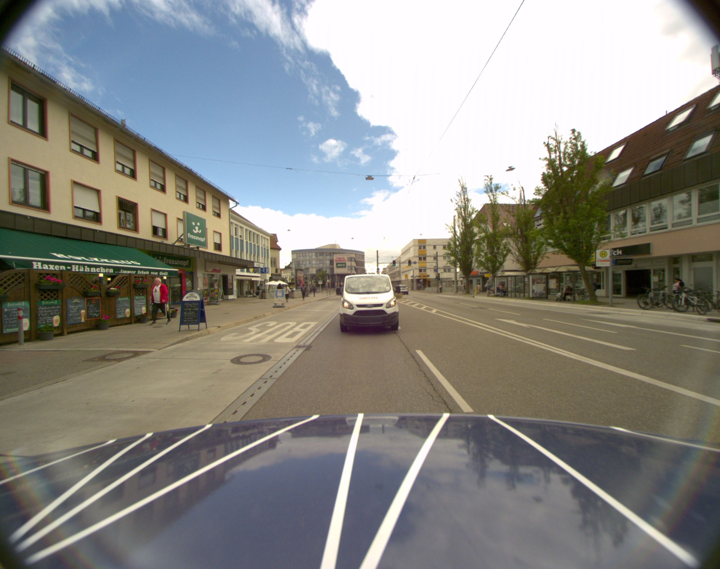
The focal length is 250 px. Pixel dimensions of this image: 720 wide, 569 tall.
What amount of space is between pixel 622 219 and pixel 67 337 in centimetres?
3314

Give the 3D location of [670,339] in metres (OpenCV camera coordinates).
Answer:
(8.35, 1.41, 6.83)

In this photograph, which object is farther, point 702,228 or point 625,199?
point 625,199

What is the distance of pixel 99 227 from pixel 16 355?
9086mm

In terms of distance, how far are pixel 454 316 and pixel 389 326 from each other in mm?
5165

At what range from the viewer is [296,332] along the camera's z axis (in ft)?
30.2

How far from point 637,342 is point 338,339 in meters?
8.07

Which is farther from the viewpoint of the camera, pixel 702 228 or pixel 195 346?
pixel 702 228

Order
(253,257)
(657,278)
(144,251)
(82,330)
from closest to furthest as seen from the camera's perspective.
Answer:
(82,330), (144,251), (657,278), (253,257)

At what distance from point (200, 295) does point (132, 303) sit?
9.05 metres

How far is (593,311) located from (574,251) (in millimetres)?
4910

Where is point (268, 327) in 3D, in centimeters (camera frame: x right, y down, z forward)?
(-380, 162, 1031)

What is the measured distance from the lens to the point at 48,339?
22.1 ft

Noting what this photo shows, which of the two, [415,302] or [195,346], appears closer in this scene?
[195,346]

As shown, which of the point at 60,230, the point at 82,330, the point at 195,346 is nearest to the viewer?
the point at 195,346

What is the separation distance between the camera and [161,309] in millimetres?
9422

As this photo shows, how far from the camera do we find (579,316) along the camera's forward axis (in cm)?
1165

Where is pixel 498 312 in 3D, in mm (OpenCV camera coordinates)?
(7236, 1329, 13343)

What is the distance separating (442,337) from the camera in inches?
299

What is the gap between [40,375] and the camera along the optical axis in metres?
4.71

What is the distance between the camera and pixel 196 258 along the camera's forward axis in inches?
638

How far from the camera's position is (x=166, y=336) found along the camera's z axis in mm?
7826

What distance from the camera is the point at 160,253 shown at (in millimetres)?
13392
